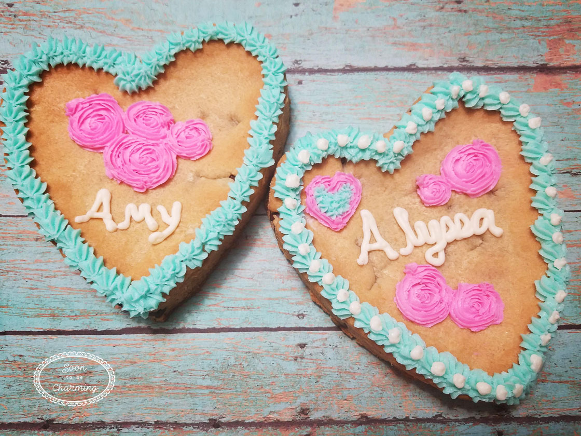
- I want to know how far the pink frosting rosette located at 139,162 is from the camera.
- Approximately 41.0 centimeters
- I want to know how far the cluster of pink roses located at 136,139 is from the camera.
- Approximately 41.6 centimeters
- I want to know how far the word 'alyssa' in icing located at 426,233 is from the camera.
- Approximately 41.5 centimeters
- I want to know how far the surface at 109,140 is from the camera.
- Approximately 41.4 centimeters
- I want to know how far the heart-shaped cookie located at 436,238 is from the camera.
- Approximately 41.5 centimeters
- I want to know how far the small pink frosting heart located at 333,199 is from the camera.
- Approximately 40.2 centimeters
